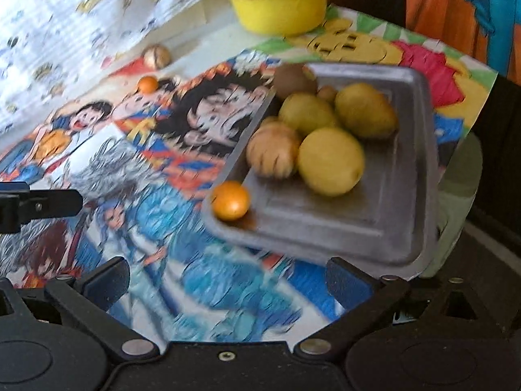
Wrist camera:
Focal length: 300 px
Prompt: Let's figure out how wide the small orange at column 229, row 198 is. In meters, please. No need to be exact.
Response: Just about 0.03 m.

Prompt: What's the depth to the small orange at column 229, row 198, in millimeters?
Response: Its depth is about 259 mm.

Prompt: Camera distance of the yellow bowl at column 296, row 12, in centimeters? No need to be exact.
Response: 44 cm or so.

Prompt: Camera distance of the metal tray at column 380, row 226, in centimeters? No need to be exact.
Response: About 23 cm.

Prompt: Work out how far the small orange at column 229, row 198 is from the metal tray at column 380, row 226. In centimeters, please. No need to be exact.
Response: About 13 cm, straight-line.

